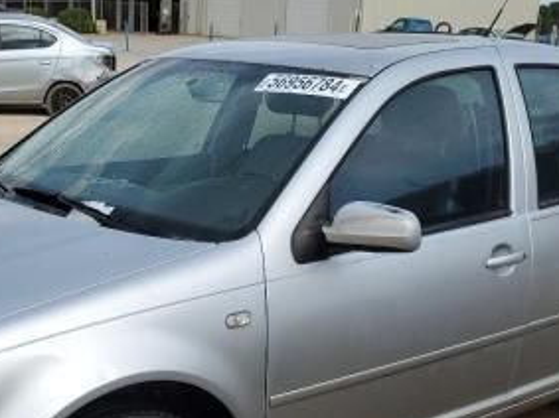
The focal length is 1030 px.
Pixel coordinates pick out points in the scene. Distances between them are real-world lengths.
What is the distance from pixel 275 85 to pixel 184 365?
1.20 meters

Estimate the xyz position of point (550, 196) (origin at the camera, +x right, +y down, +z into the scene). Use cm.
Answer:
(97, -4, 379)

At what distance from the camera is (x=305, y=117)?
131 inches

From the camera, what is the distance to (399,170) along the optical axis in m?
3.36

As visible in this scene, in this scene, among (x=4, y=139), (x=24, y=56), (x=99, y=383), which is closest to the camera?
(x=99, y=383)

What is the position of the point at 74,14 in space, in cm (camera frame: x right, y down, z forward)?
(-888, -836, 4500)

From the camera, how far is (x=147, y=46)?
4000cm

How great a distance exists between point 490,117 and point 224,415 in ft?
4.95

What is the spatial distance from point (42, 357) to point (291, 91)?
1393mm

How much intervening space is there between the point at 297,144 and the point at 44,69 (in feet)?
43.2

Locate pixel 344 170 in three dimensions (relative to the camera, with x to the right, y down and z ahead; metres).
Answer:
(0.20, -0.11, 3.18)

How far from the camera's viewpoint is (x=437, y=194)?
3462mm

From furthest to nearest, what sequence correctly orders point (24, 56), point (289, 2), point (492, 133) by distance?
point (289, 2) → point (24, 56) → point (492, 133)

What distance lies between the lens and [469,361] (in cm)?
351

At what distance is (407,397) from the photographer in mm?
3343

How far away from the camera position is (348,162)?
3.20 m

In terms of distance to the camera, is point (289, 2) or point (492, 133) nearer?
point (492, 133)

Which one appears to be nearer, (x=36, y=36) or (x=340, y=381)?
(x=340, y=381)

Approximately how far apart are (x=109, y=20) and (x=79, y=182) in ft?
185

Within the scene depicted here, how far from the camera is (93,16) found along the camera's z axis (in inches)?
1990

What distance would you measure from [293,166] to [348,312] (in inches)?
18.5

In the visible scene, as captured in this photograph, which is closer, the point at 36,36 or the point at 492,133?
the point at 492,133

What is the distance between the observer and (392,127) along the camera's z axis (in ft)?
11.1
